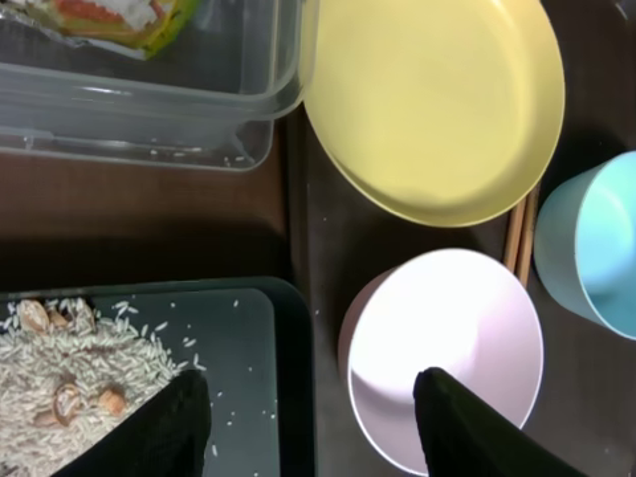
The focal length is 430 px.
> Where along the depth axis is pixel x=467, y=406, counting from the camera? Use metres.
0.074
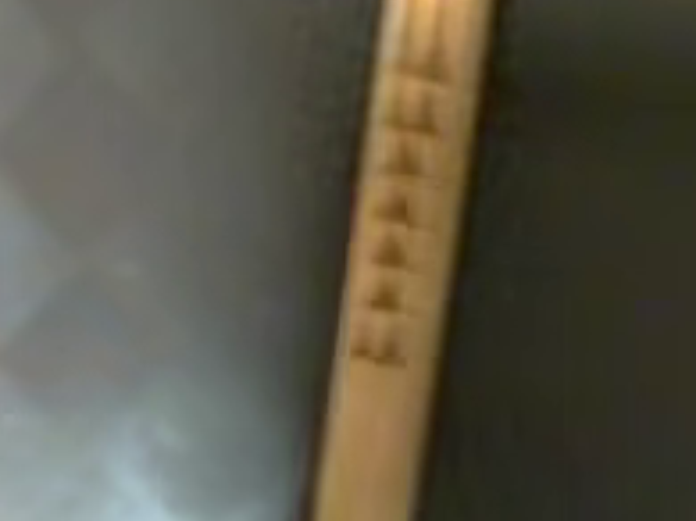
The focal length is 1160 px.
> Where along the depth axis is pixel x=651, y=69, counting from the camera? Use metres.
0.094
